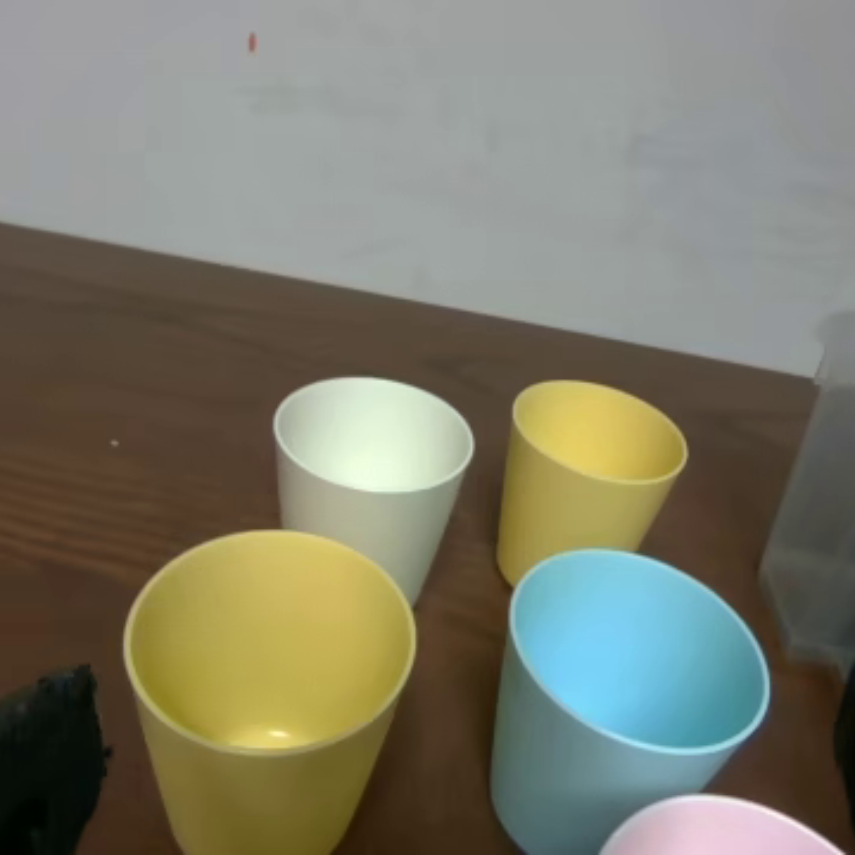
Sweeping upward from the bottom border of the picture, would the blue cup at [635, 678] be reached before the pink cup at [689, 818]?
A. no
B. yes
A.
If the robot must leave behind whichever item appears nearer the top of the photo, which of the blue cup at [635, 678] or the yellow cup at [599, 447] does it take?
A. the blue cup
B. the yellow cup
A.
